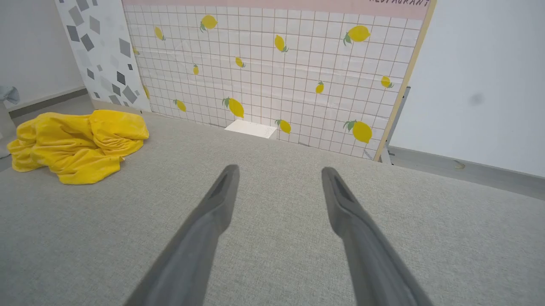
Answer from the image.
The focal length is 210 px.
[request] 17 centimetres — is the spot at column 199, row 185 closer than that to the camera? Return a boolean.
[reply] False
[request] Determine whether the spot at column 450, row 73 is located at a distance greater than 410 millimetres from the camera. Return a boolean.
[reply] True
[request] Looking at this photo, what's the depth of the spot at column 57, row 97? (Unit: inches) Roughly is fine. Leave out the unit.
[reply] 59
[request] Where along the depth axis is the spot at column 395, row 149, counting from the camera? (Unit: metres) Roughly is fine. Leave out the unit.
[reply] 1.06
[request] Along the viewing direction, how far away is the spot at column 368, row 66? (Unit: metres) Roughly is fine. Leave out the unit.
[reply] 0.75
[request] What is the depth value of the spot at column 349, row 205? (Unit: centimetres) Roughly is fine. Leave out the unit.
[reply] 8
